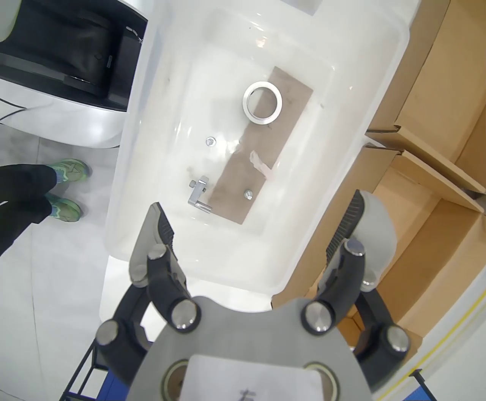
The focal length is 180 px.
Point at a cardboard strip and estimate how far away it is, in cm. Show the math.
Location: (294, 101)
Opposite edges: (240, 137), (277, 158)
Apparent span = √((277 - 240)² + (158 - 137)²) = 43 px
Real span ≈ 5.9 cm
Depth = focal length × real span / apparent span = 180 × 5.9 / 43 = 24.7 cm
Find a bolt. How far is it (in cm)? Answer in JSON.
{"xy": [248, 194], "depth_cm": 27.1}
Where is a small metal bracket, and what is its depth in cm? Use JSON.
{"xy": [199, 194], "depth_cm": 23.5}
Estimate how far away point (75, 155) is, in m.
0.802
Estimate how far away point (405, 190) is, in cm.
29.4
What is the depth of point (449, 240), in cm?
29.1
